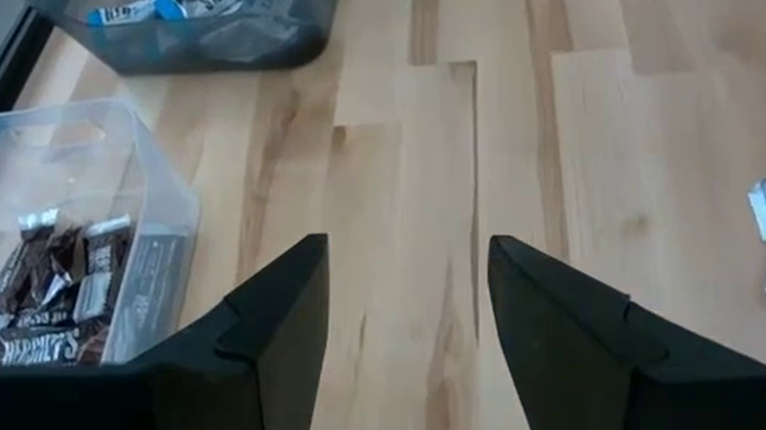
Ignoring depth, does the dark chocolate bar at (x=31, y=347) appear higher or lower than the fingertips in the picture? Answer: Lower.
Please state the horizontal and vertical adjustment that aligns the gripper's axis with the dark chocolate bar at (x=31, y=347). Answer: 17.8 centimeters left / 12.0 centimeters down.
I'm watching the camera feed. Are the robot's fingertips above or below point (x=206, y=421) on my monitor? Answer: Above.
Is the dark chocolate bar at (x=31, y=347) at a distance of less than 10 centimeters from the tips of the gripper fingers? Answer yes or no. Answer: No.
